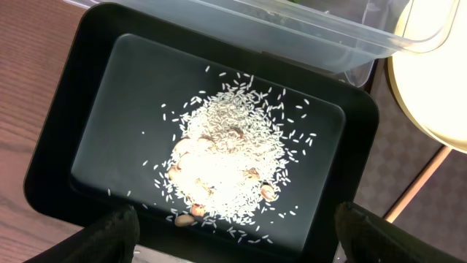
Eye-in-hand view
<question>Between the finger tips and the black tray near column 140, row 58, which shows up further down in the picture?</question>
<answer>The finger tips are further down in the picture.</answer>
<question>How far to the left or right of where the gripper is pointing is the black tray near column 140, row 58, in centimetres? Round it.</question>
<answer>Roughly 9 centimetres to the left for the black tray near column 140, row 58.</answer>
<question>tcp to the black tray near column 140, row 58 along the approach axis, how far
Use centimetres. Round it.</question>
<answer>17 centimetres forward.</answer>
